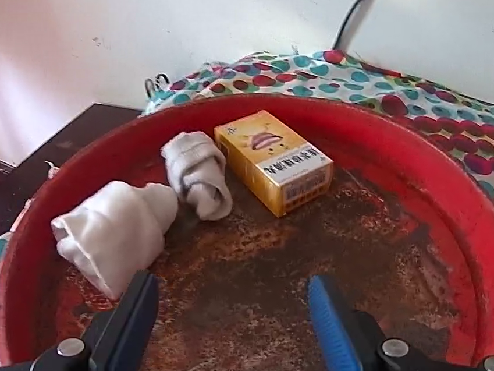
### Told to pick the object farther right in the photo, which should the robot choose: the grey rolled sock at (196, 173) or the white rolled sock at (117, 232)?
the grey rolled sock

### If sunlight bounced off a mirror at the white rolled sock at (117, 232) and landed on the grey rolled sock at (196, 173), which way in the frame would the reflected light travel, left or right?
right

